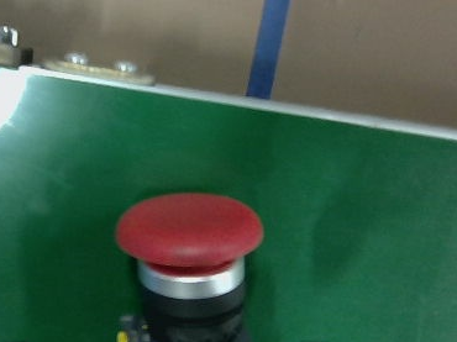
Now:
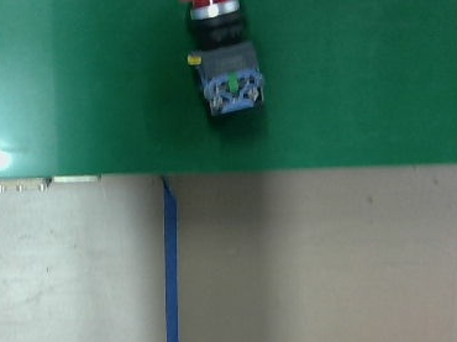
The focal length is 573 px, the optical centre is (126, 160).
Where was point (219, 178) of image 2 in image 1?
out of view
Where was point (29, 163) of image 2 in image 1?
out of view
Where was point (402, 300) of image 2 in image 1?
out of view
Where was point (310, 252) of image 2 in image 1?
out of view
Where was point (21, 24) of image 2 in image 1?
out of view
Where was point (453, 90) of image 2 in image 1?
out of view
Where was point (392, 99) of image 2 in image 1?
out of view
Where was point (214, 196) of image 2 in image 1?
out of view
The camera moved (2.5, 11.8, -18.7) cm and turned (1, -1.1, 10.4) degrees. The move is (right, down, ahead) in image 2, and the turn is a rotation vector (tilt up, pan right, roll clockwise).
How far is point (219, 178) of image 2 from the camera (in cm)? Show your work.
Same point in image 1: out of view, so can't triangulate
Depth ≈ 45.7 cm
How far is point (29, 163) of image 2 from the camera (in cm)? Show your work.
Same point in image 1: out of view, so can't triangulate
Depth ≈ 38.4 cm
